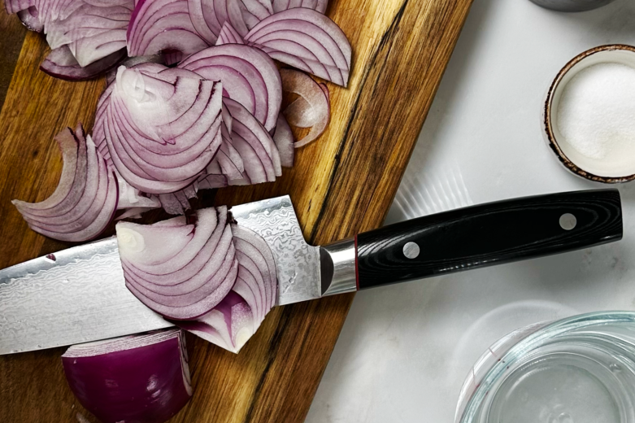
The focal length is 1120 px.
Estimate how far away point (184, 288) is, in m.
0.463
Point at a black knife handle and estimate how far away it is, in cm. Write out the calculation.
Position in the image: (489, 234)
Edges: (359, 259), (619, 209)
Span in the image = √((619 - 359)² + (259 - 209)²) = 265 px
True span ≈ 10.7 cm
Distance from the camera = focal length · true span / span in the image = 1120 · 10.7 / 265 = 45.2 cm
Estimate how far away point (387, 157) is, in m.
0.480
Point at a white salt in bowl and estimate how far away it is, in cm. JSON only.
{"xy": [613, 114], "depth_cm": 49.1}
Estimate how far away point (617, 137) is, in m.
0.492
